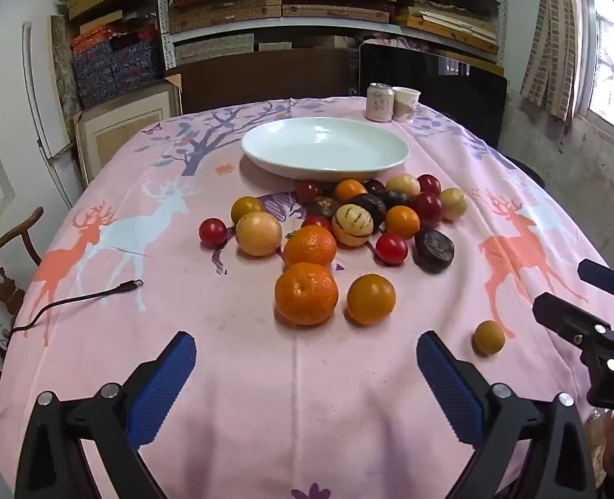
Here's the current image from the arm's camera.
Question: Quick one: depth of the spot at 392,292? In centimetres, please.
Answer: Estimated at 19.4cm.

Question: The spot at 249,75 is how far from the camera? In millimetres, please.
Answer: It's 1065mm away.

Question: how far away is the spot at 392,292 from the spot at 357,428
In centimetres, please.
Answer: Just about 10.2cm.

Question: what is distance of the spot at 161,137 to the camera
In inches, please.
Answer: Around 20.9in.

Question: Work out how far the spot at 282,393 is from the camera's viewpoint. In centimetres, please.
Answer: That's 16.4cm.

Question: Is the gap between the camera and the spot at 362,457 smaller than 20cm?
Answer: yes

